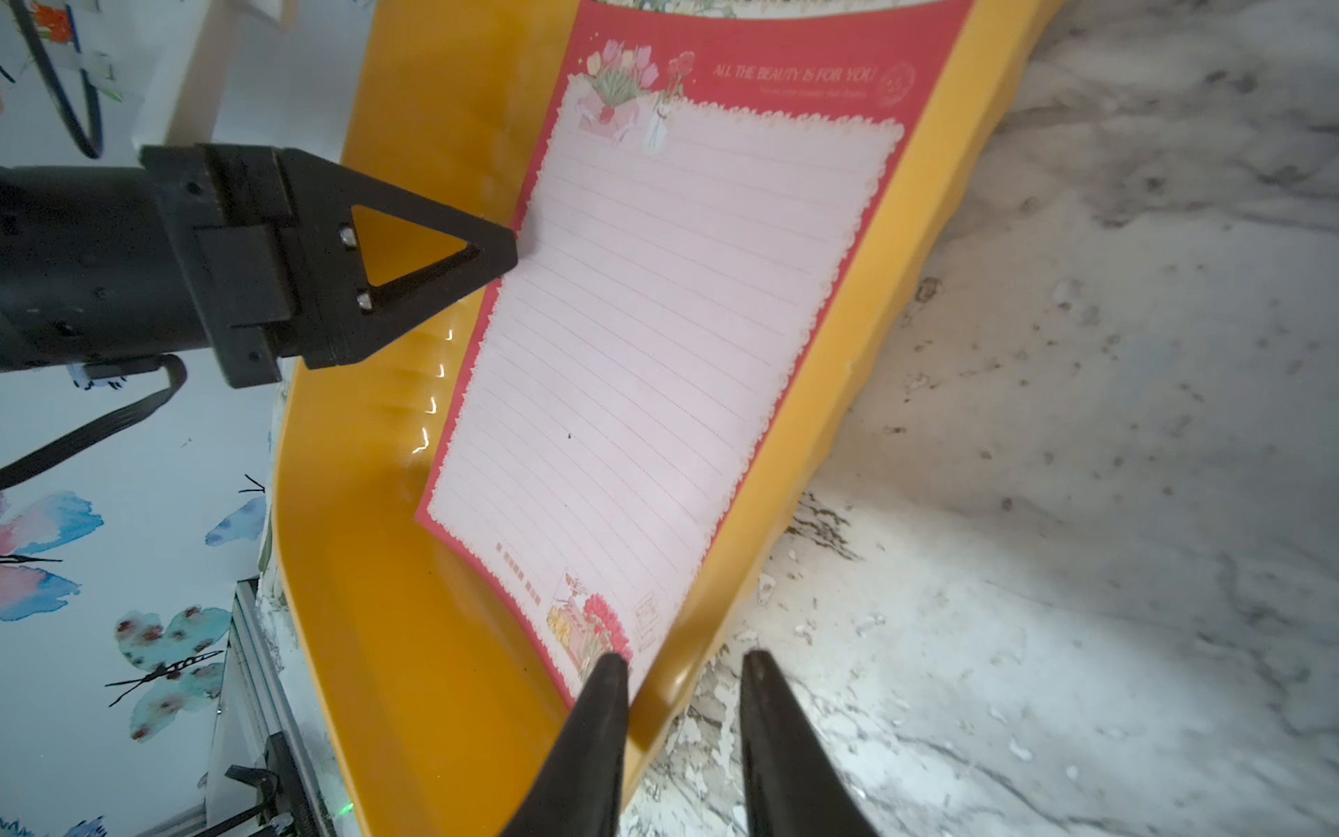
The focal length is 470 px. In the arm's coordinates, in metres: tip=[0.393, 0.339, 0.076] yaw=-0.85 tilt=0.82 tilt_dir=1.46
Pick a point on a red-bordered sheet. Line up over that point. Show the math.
Red-bordered sheet: at (653, 326)
Spot straight below the gripper: (675, 683)
Error right in the picture ~ -0.042 m
Error up in the picture ~ 0.087 m
Picture right, in the arm's axes = (cos(yaw), sin(yaw)) = (cos(-0.85), sin(-0.85)) = (0.660, -0.751)
Picture up, in the arm's axes = (-sin(yaw), cos(yaw)) = (0.751, 0.660)
Move = error right * picture right + error up * picture up = -0.042 * (0.660, -0.751) + 0.087 * (0.751, 0.660) = (0.038, 0.089) m
Goal = tip + move = (0.393, 0.339) + (0.038, 0.089) = (0.431, 0.428) m
Distance to move = sqrt(0.038**2 + 0.089**2) = 0.097 m
Lined up before moving (within 0.02 m)? 0.097 >= 0.02, so no
